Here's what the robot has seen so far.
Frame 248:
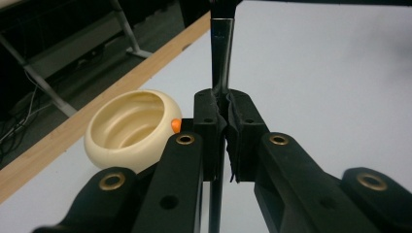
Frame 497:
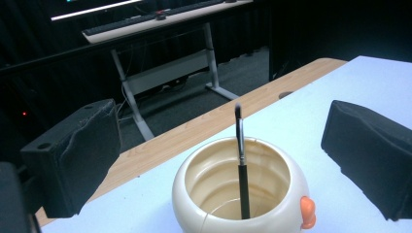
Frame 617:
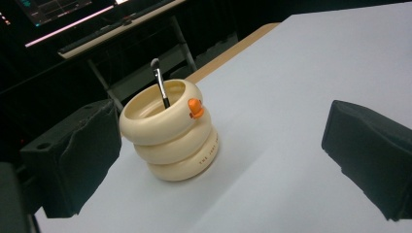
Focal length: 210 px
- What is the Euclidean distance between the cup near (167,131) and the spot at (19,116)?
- 1377 mm
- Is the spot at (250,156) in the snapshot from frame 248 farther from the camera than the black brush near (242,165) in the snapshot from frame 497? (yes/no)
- no
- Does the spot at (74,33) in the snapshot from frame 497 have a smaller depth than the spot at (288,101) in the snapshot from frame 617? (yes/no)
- no
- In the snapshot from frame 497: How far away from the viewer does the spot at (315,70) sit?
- 562 mm
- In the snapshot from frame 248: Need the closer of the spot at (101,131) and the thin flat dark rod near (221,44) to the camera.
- the thin flat dark rod near (221,44)
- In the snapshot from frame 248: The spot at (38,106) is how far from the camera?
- 1659 mm
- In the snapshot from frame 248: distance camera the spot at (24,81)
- 1618 mm
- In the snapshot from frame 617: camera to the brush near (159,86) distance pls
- 273 mm
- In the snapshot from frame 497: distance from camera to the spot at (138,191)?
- 287 mm
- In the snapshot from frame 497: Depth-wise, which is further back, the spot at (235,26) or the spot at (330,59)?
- the spot at (235,26)
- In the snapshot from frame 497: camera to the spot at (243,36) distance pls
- 2478 mm
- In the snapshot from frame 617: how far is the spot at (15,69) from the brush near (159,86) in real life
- 1820 mm
